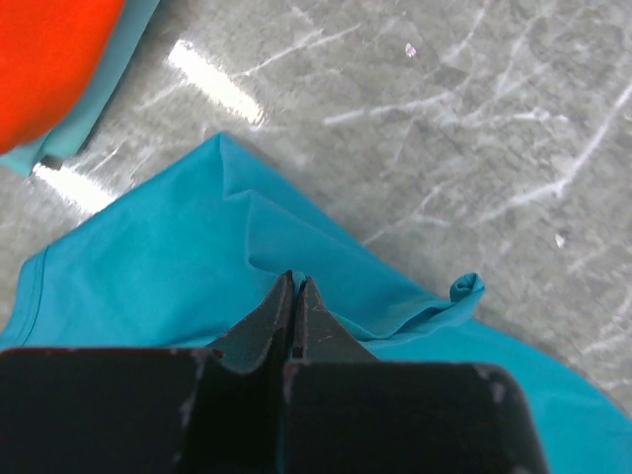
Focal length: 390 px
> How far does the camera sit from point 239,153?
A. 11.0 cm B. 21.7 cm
B. 21.7 cm
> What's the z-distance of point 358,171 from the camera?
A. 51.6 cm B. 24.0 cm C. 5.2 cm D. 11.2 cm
B. 24.0 cm
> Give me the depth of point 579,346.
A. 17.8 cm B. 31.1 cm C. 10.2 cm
B. 31.1 cm
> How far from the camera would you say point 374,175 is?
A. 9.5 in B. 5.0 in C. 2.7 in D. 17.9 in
A. 9.5 in
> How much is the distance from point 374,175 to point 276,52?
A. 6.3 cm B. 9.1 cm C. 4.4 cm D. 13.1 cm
B. 9.1 cm
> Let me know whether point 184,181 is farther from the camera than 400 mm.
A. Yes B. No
B. No
